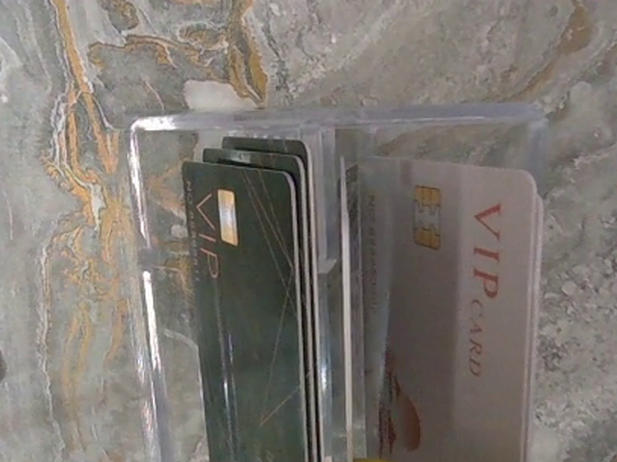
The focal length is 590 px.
farther from viewpoint pixel <32, 332> vs pixel <328, 131>	pixel <32, 332>
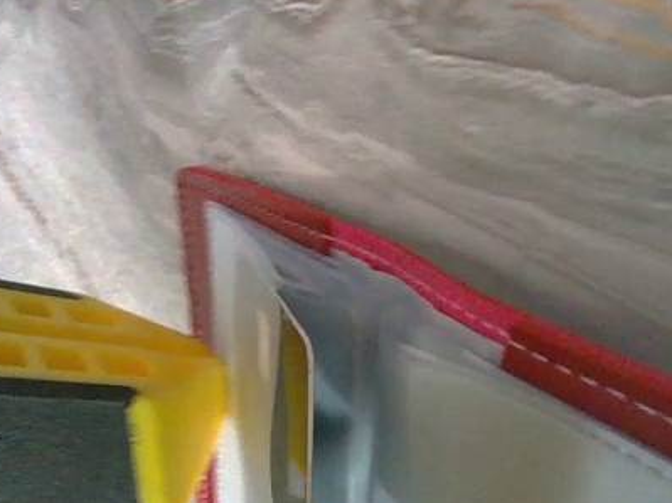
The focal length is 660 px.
farther from viewpoint the thin pale sheet at <298, 411> vs pixel <519, 276>	the thin pale sheet at <298, 411>
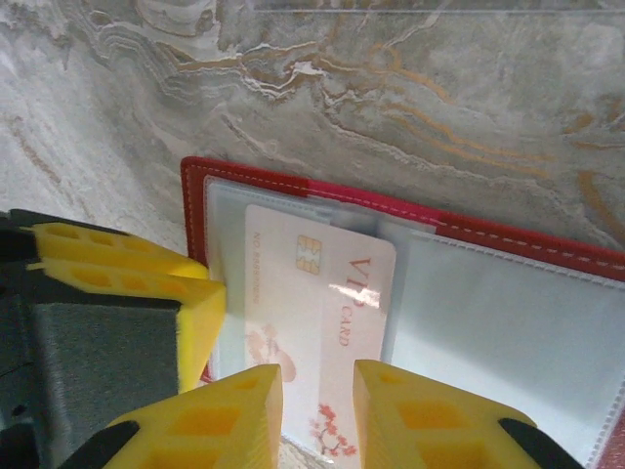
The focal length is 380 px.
farther from viewpoint the pale pink credit card at <322, 284> vs pixel <124, 434>	the pale pink credit card at <322, 284>
